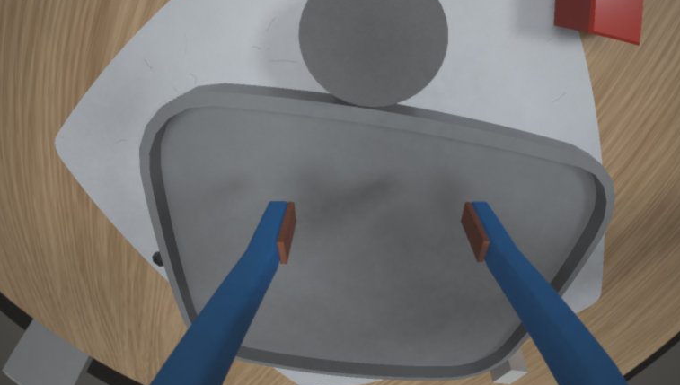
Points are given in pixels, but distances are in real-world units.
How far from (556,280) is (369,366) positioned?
167 millimetres

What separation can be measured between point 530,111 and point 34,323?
150.1 cm

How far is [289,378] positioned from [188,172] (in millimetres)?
233

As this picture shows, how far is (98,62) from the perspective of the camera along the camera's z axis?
0.134 metres

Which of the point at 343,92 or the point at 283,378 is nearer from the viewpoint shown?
the point at 343,92

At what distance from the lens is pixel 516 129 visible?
0.467ft

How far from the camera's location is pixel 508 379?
236 mm

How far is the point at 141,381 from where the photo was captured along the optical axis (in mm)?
361

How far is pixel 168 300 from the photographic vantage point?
234 mm

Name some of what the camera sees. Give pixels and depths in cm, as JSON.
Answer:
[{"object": "tray", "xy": [364, 224], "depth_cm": 17.5}, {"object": "nut", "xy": [157, 258], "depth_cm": 20.5}, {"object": "cube", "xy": [601, 7], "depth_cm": 8.2}, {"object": "cylinder", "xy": [373, 39], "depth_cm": 9.8}]

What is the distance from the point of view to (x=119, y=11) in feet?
0.395

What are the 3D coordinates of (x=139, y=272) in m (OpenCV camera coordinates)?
(-0.157, 0.062, 0.219)

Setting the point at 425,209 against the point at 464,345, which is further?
the point at 464,345

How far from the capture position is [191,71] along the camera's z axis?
13.8 centimetres

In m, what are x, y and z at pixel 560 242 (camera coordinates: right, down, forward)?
(0.141, 0.032, 0.175)

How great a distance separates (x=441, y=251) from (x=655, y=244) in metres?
0.198

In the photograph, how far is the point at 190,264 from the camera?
0.664 ft

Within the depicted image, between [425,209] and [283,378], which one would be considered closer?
[425,209]
